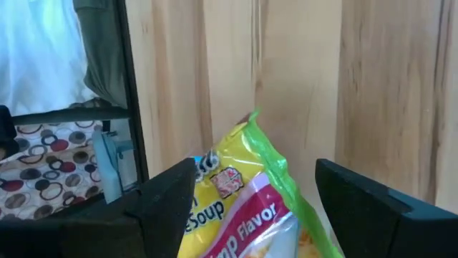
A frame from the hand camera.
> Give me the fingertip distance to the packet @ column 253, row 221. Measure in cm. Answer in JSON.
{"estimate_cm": 2.3}
